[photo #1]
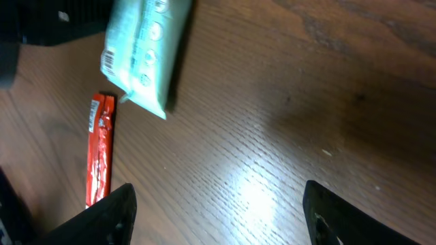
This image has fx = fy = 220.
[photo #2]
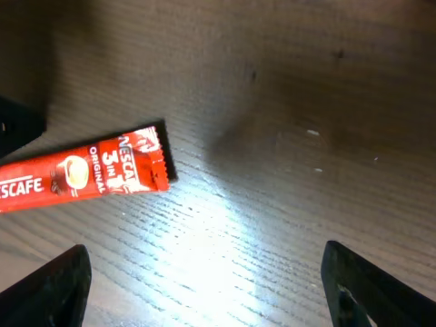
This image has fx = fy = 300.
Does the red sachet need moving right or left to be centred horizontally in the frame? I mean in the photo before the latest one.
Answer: right
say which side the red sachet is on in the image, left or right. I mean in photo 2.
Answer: left
